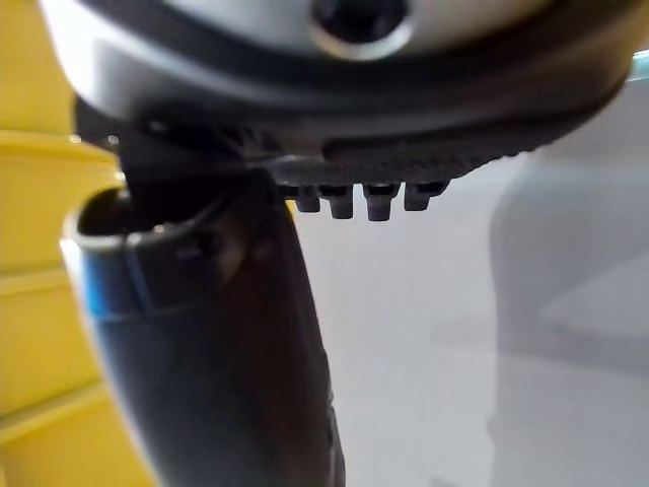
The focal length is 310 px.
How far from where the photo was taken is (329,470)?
72mm

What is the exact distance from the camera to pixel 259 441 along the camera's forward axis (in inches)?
2.27

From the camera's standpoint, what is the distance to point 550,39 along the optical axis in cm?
4.5

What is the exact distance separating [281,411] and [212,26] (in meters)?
0.072

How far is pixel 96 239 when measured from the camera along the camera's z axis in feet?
0.148

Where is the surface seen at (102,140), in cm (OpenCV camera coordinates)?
(-3.8, -1.9, 5.1)

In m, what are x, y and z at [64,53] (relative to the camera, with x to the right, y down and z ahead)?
(-0.040, -0.030, 0.045)

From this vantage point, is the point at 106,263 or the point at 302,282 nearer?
the point at 106,263

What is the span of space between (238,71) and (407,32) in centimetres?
2.9

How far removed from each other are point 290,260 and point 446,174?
0.040 metres

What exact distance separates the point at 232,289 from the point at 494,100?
5.4 cm

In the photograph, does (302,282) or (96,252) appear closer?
(96,252)

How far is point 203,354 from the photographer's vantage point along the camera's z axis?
5.2 cm

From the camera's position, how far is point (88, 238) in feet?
0.149

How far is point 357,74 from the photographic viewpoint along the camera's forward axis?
52 mm

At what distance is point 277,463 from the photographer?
60 mm

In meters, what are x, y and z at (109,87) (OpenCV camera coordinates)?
(-0.035, -0.026, 0.048)

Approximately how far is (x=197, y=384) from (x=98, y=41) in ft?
0.184

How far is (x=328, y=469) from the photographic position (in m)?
0.072

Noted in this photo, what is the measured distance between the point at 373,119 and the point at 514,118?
0.023 metres
